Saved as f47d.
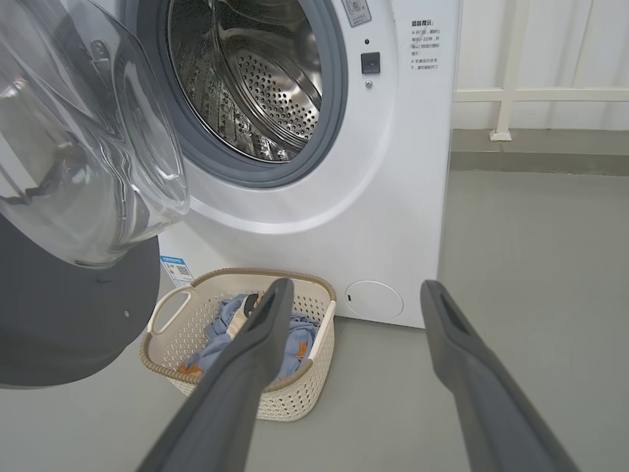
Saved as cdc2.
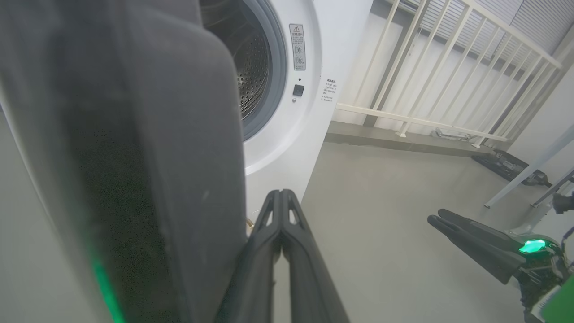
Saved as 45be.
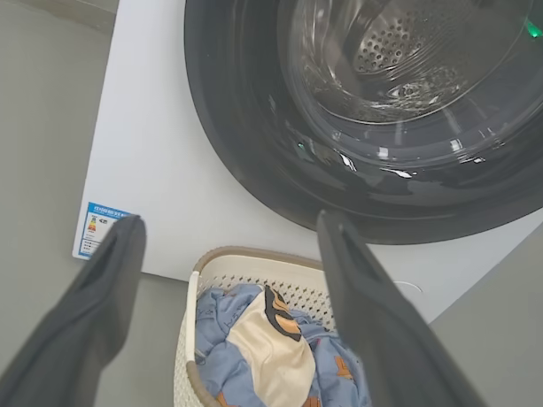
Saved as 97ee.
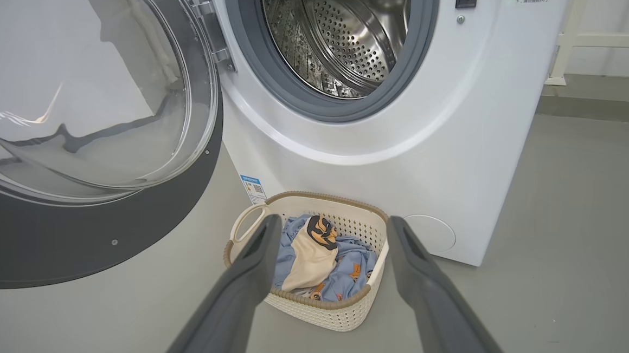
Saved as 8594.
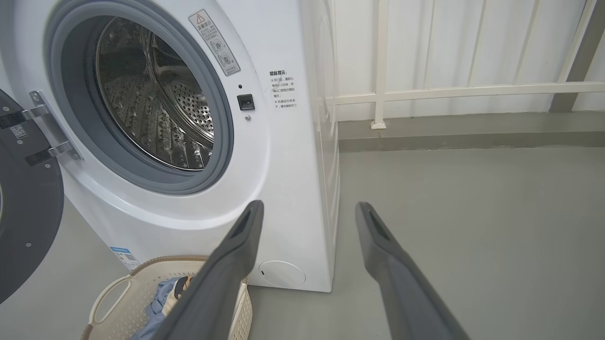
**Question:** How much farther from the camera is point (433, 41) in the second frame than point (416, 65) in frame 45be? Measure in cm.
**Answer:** 79 cm

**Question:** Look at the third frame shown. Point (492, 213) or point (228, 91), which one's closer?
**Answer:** point (228, 91)

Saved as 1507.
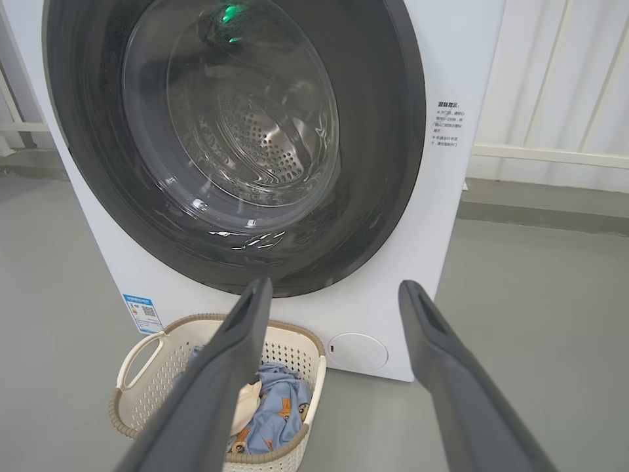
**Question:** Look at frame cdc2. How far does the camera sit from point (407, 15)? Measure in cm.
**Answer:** 120 cm

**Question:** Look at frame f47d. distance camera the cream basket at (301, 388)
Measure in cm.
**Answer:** 43 cm

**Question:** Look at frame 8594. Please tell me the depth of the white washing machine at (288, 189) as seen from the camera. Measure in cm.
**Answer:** 38 cm

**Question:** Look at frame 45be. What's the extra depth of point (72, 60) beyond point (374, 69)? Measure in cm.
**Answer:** 46 cm

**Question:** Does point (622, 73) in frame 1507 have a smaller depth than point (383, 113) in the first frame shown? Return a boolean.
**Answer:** false

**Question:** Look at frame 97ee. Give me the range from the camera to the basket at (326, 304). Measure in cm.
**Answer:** 37 cm

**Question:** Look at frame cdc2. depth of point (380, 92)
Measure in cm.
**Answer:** 145 cm

